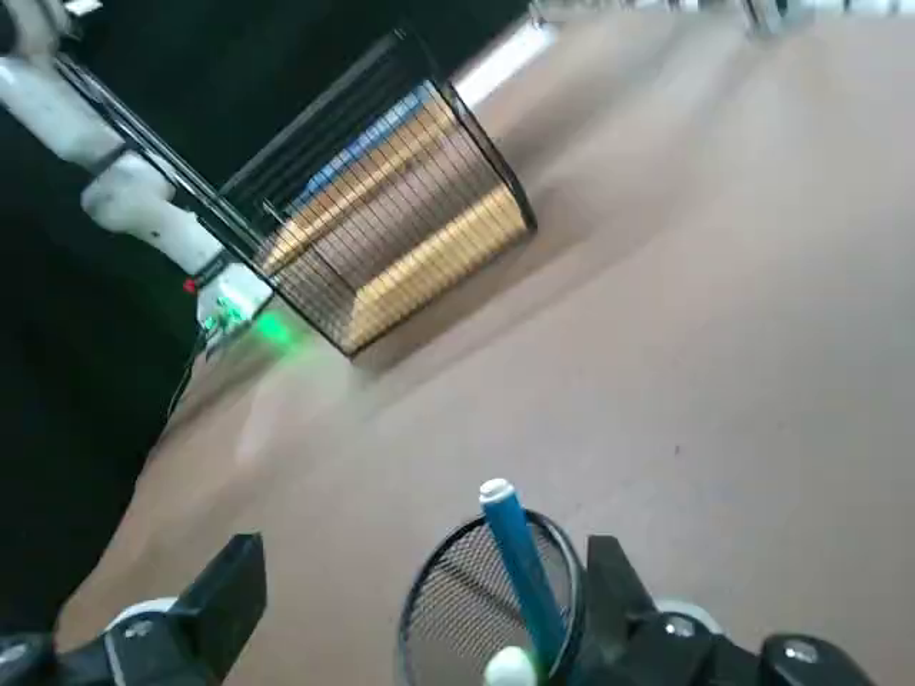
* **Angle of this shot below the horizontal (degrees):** 28
